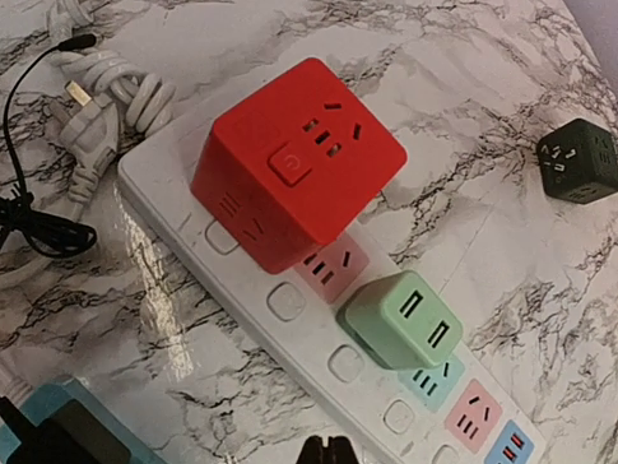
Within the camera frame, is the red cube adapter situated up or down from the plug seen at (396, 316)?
up

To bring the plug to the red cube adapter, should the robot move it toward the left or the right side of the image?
left

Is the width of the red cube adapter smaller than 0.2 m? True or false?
True

